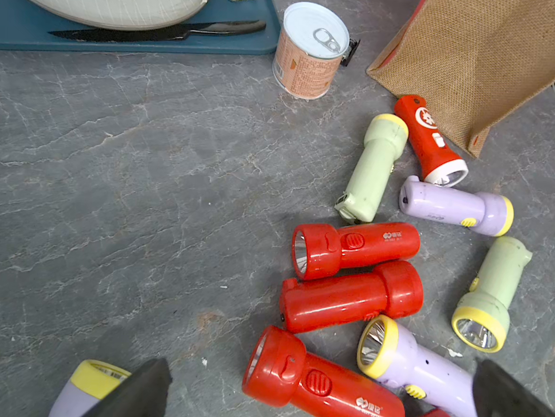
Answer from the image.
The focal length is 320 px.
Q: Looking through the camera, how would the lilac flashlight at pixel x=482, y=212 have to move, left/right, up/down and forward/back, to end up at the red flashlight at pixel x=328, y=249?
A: left by 170 mm, down by 24 mm, back by 83 mm
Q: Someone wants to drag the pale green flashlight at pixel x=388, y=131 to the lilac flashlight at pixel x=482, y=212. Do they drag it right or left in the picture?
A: right
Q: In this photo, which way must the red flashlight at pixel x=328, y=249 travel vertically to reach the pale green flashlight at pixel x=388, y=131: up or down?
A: up
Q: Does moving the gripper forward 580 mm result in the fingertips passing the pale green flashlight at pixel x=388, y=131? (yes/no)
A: yes
